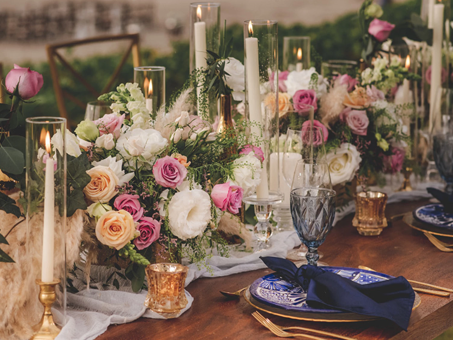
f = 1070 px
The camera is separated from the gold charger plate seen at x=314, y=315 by 1.80m.
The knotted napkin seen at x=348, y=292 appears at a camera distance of 1.81m.
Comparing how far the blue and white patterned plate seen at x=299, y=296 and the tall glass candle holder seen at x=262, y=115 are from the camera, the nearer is the blue and white patterned plate.
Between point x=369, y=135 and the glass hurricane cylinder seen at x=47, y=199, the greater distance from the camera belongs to point x=369, y=135.
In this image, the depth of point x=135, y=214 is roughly 1.89m.
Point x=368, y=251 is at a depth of 2.20m.
